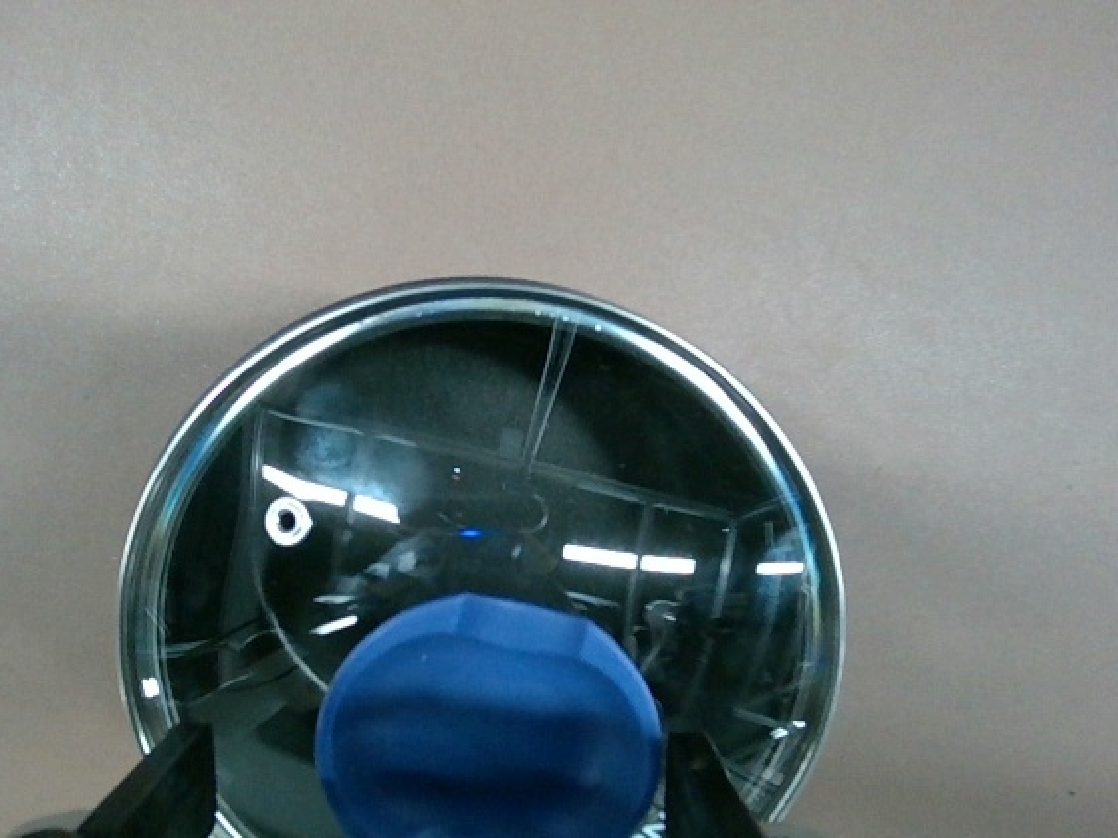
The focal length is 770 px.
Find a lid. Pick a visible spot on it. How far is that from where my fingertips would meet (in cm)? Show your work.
Where the fingertips would meet: pixel (441, 774), depth ≈ 16.4 cm
Lid: pixel (490, 440), depth ≈ 20.9 cm
Ahead = object depth − fingertip depth = 20.9 − 16.4 = 4.5 cm
Right of the fingertips ≈ 1.1 cm
Down from the fingertips ≈ -7.4 cm
Distance = √(ahead² + right² + down²) = √(4.5² + 1.1² + (-7.4)²) = 8.7 cm
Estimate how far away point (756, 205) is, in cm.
24.7
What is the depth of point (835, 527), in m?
0.266
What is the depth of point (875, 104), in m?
0.242
